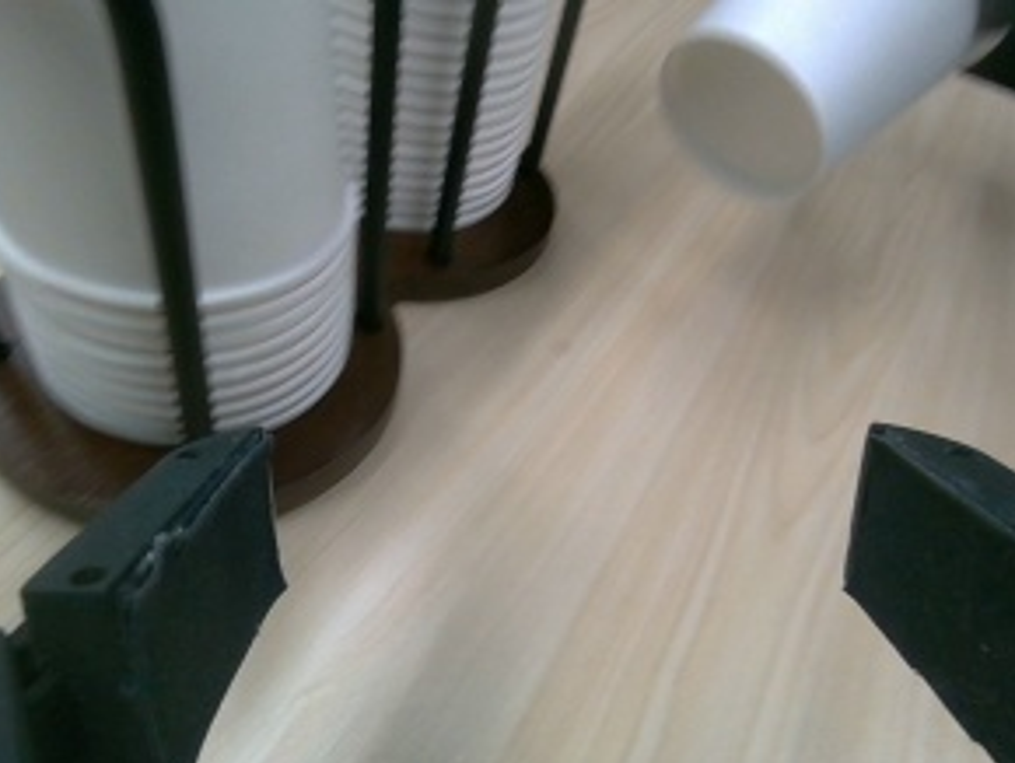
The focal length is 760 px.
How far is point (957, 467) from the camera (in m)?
0.081
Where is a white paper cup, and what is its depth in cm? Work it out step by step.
Location: (792, 75)
Opposite edges: (663, 98), (915, 98)
Apparent size = 915 - 663 = 252 px
Physical size ≈ 6.8 cm
Distance from the camera = focal length * physical size / apparent size = 760 * 6.8 / 252 = 20.5 cm
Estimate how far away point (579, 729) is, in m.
0.159
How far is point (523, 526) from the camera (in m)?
0.190
